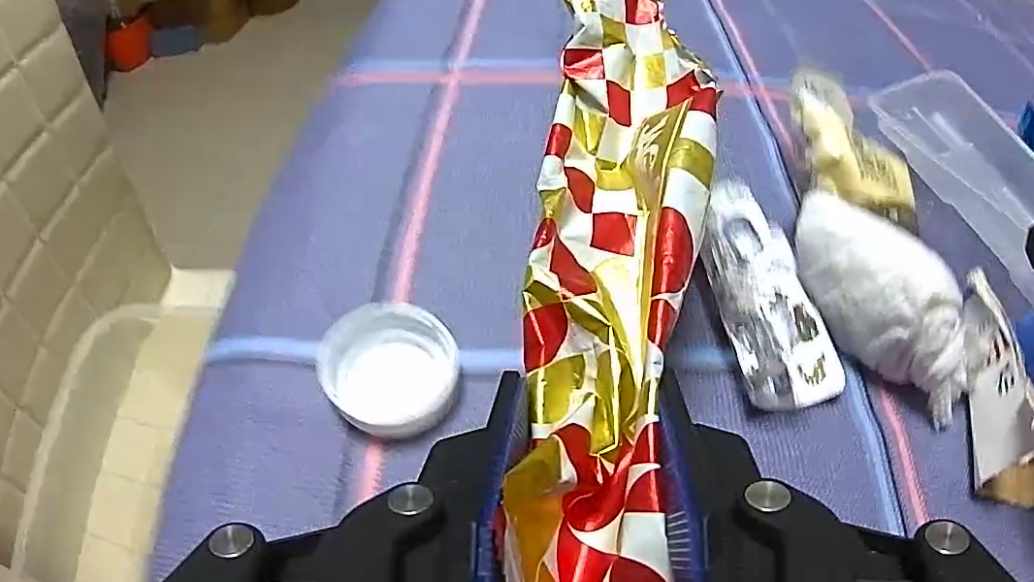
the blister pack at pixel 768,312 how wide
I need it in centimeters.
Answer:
2.7 centimeters.
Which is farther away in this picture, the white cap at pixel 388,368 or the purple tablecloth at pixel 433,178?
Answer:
The purple tablecloth.
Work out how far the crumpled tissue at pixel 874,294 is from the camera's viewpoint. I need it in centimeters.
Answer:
16.8 centimeters.
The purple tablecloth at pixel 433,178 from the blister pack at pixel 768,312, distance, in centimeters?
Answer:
13.8 centimeters.
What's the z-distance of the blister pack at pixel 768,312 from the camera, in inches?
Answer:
6.8 inches.
